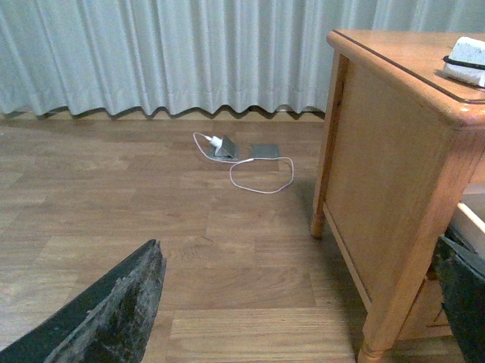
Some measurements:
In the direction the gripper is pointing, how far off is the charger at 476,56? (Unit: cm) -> The charger at 476,56 is 26.3cm ahead.
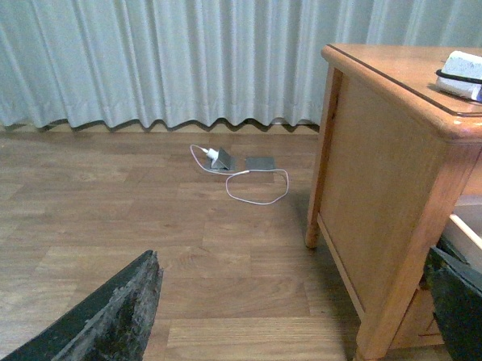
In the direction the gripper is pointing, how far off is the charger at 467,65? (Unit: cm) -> The charger at 467,65 is 26.8cm ahead.
